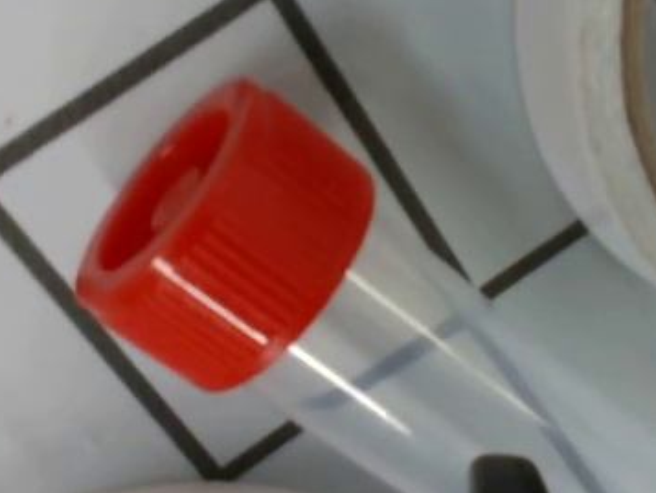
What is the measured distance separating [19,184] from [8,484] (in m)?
0.036

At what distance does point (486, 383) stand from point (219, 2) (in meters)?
0.057

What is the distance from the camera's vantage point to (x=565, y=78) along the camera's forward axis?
116mm

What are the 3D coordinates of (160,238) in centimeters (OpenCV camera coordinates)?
(-1.5, -0.1, 10.1)

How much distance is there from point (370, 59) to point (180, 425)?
4.9 cm

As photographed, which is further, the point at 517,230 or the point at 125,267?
the point at 517,230

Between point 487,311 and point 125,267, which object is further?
point 487,311

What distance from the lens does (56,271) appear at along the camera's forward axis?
0.414 ft

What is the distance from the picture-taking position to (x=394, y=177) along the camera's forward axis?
0.432ft

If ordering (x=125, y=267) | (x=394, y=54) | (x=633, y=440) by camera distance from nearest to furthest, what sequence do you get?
(x=125, y=267), (x=394, y=54), (x=633, y=440)

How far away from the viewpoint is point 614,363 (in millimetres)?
147

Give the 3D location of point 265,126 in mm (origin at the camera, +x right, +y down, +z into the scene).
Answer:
(-6, -11, 105)

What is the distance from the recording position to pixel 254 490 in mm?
139

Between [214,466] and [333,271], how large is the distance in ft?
0.147

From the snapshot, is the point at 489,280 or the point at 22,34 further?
the point at 489,280

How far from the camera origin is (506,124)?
133mm

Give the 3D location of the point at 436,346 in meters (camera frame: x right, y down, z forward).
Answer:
(0.013, 0.012, 0.137)

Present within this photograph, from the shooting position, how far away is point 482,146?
133 millimetres

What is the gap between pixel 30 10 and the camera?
0.384ft

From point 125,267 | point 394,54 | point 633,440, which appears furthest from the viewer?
point 633,440

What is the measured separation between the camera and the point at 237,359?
105 mm
